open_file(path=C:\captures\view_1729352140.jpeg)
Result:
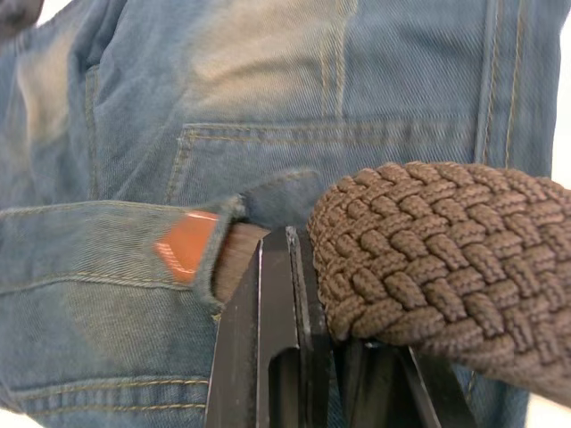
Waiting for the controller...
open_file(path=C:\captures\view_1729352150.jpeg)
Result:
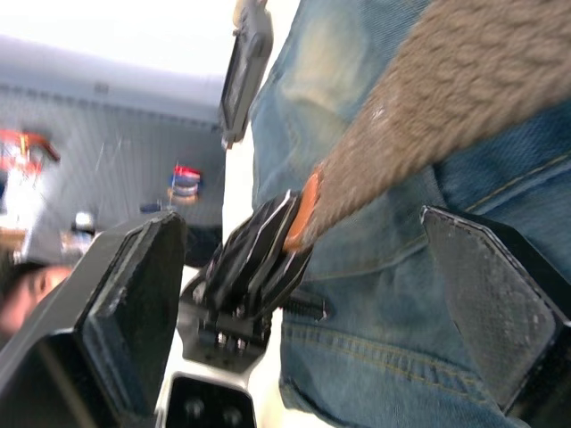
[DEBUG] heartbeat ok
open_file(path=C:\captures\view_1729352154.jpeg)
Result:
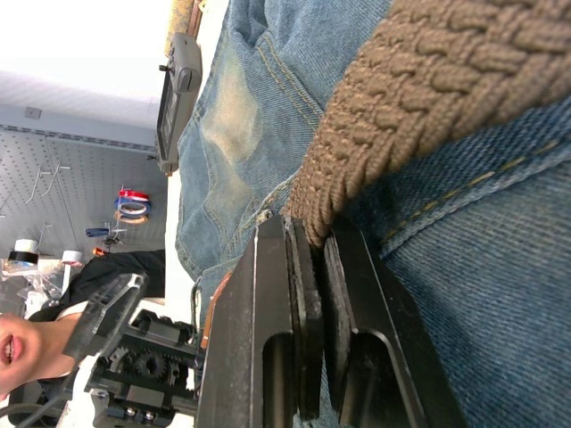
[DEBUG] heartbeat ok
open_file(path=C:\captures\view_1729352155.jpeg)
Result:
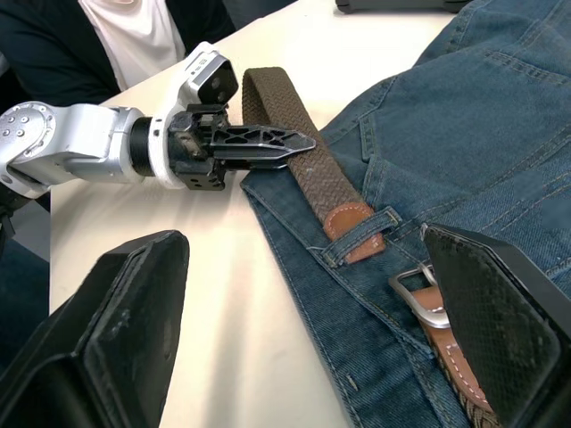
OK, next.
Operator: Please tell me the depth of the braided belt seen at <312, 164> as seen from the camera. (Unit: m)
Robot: 0.25 meters
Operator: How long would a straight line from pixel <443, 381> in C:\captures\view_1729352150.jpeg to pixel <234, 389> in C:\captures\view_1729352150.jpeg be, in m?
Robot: 0.10 meters
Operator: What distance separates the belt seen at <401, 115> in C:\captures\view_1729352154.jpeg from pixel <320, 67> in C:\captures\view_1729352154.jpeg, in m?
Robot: 0.08 meters
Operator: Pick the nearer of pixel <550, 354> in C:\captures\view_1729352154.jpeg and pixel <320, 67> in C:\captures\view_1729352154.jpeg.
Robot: Pixel <550, 354> in C:\captures\view_1729352154.jpeg
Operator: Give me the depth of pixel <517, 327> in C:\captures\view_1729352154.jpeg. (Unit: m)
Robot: 0.07 meters
